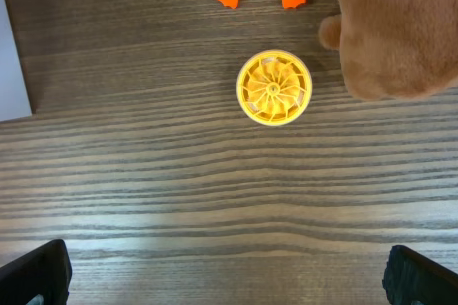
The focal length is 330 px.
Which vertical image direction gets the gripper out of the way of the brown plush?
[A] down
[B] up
A
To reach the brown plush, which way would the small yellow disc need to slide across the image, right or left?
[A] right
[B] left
A
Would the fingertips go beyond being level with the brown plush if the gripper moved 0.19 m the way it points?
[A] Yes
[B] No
A
